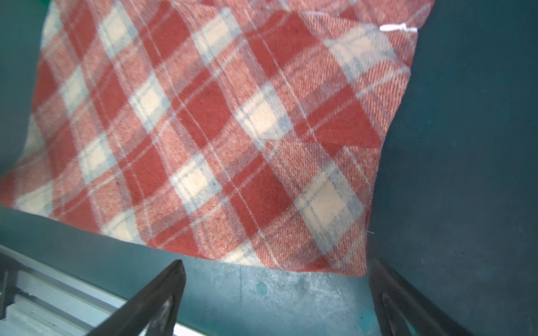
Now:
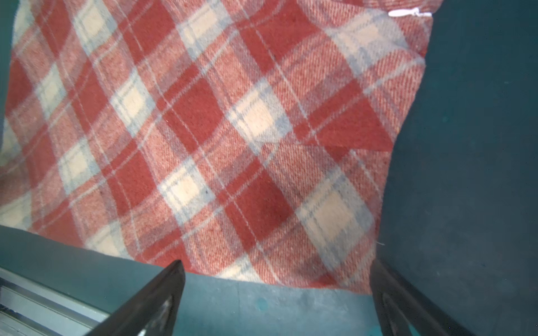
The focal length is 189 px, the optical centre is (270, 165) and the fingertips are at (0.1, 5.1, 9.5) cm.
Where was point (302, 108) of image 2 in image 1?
[302, 109]
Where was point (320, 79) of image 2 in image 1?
[318, 83]
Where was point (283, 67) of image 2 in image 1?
[286, 73]
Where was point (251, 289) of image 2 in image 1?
[252, 273]
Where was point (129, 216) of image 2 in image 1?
[142, 205]
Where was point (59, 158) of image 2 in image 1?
[80, 151]
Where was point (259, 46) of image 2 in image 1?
[265, 53]
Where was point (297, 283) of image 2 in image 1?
[295, 267]
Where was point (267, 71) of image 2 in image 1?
[272, 76]
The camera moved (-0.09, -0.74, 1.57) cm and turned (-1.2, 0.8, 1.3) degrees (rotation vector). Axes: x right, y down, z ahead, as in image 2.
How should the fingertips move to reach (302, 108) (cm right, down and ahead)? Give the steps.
Same point in image 1: (302, 109)
Lens distortion: small
With the camera's turn undone = (302, 109) rotated by (1.2, -0.8, -1.3) degrees = (298, 104)
Shift in x = 298 - 302 = -4 px, too small to triangulate
Depth by eye ≈ 13.0 cm
Right of the camera ≈ 2.2 cm
Down from the camera ≈ -3.7 cm
Offset = (right, down, depth) - fingertips = (2.2, -3.7, 13.0) - (0.1, 5.1, 9.5) = (2.1, -8.8, 3.5) cm
Between the fingers? no
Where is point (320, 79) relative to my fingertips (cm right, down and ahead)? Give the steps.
Same point in image 1: (318, 83)
Lens distortion: small
With the camera's turn undone = (318, 83) rotated by (1.2, -0.8, -1.3) degrees = (314, 77)
Shift in x = 314 - 320 = -6 px, too small to triangulate
Depth by eye ≈ 12.6 cm
Right of the camera ≈ 3.3 cm
Down from the camera ≈ -5.4 cm
Offset = (right, down, depth) - fingertips = (3.3, -5.4, 12.6) - (0.1, 5.1, 9.5) = (3.2, -10.5, 3.1) cm
Between the fingers? no
